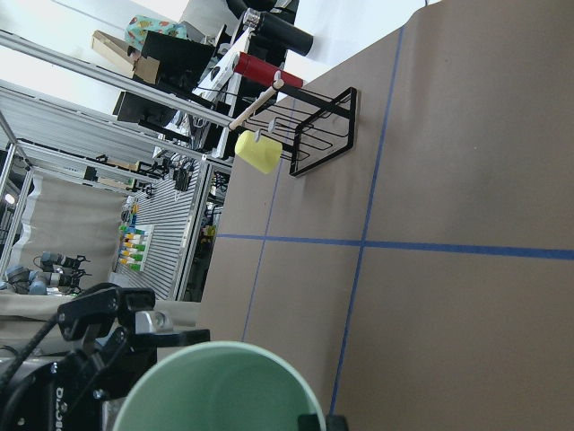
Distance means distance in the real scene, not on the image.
Distance (pixel x=145, y=309, pixel x=131, y=338): 2.0 cm
direct distance pixel x=227, y=218–pixel x=288, y=197: 42.1 cm
depth at pixel x=288, y=197: 98.9 cm
